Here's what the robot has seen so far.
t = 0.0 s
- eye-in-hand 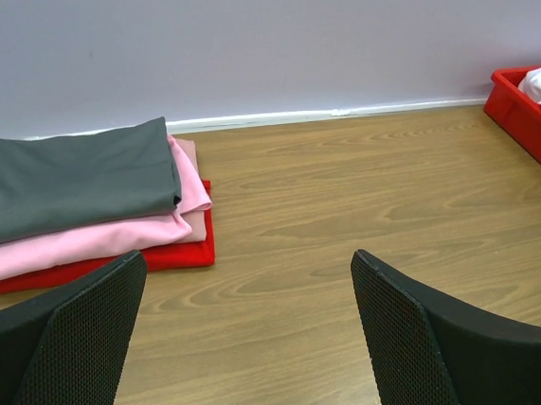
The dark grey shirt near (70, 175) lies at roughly 17.1 inches from the camera.
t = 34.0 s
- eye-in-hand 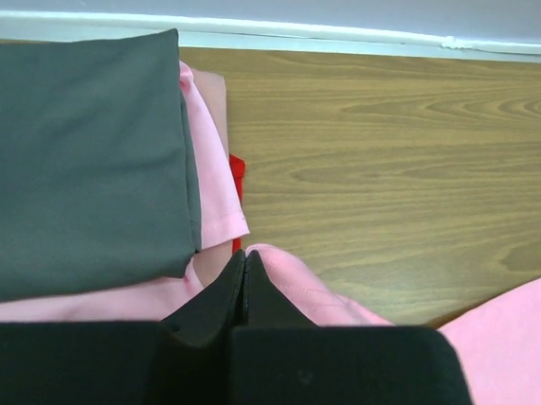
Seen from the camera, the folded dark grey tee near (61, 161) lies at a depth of 8.7 inches.
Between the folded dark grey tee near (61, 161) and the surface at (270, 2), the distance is 10.3 inches.
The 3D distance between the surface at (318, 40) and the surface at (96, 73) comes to 9.4 inches.
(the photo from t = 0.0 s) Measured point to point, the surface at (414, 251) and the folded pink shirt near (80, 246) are 16.5 inches apart.
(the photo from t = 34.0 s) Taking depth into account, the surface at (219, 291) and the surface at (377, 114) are 13.1 inches apart.
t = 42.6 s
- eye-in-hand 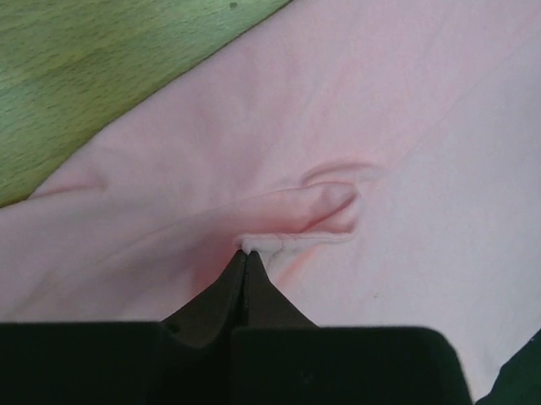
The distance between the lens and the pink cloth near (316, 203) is 7.4 inches.
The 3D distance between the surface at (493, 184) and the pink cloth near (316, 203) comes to 5.7 inches.
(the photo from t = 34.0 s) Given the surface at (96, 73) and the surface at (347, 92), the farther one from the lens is the surface at (347, 92).
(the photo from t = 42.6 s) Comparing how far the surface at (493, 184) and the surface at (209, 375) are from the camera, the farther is the surface at (493, 184).
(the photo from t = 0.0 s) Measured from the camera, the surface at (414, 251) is 20.0 inches away.
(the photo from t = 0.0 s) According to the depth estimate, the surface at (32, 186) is 16.3 inches from the camera.
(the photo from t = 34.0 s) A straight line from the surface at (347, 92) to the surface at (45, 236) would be 12.1 inches long.
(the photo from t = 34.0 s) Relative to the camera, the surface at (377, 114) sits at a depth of 15.2 inches.
